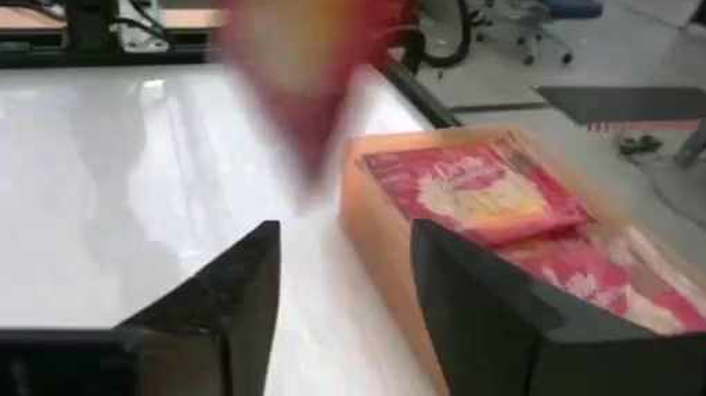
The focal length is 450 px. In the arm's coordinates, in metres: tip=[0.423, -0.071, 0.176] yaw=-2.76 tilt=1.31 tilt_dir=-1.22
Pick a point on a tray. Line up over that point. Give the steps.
Tray: pixel (377, 208)
Where the gripper would land: below the picture
Offset right in the picture ~ 0.056 m
Offset up in the picture ~ 0.152 m
Picture right, in the arm's axes = (cos(yaw), sin(yaw)) = (cos(-2.76), sin(-2.76)) = (-0.928, -0.372)
Picture up, in the arm's axes = (-sin(yaw), cos(yaw)) = (0.372, -0.928)
Move = offset right * picture right + offset up * picture up = 0.056 * (-0.928, -0.372) + 0.152 * (0.372, -0.928) = (0.005, -0.162) m
Target = tip + move = (0.423, -0.071) + (0.005, -0.162) = (0.428, -0.233) m
Distance to move = sqrt(0.005**2 + (-0.162)**2) = 0.162 m
Lined up to begin with (within 0.02 m)? 0.162 >= 0.02, so no
